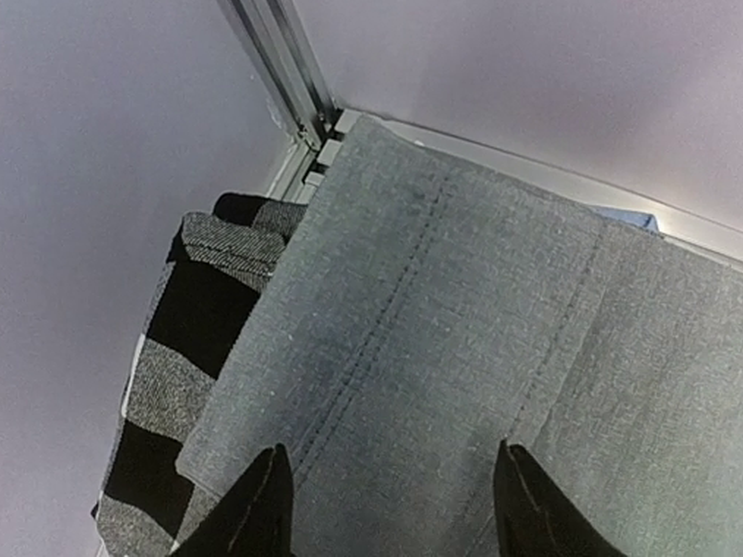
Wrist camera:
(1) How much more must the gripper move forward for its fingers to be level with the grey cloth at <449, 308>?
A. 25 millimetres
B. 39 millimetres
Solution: B
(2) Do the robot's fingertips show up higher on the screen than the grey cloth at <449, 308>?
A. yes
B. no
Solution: B
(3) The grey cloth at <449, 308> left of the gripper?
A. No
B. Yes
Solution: A
